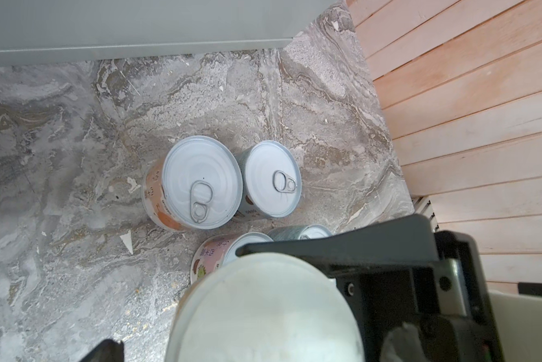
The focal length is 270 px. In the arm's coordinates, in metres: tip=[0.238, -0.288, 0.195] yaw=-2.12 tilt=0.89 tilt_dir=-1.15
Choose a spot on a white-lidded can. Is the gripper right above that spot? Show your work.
White-lidded can: at (193, 183)
Where the gripper would land: (246, 353)
Offset right in the image: about 0.031 m, ignoring height (the point only appears left of the landing spot because of the viewpoint)
Offset up in the image: about 0.088 m
Image right, in the arm's axes = (cos(yaw), sin(yaw)) = (cos(-2.12), sin(-2.12)) = (-0.522, -0.853)
Image up, in the arm's axes = (-sin(yaw), cos(yaw)) = (0.853, -0.522)
Move = offset right * image right + offset up * image up = 0.031 * (-0.522, -0.853) + 0.088 * (0.853, -0.522) = (0.059, -0.072) m
Goal = tip + move = (0.238, -0.288) + (0.059, -0.072) = (0.297, -0.360) m
Length of the move = sqrt(0.059^2 + (-0.072)^2) = 0.093 m
Lined up (within 0.02 m)? 0.093 >= 0.02, so no
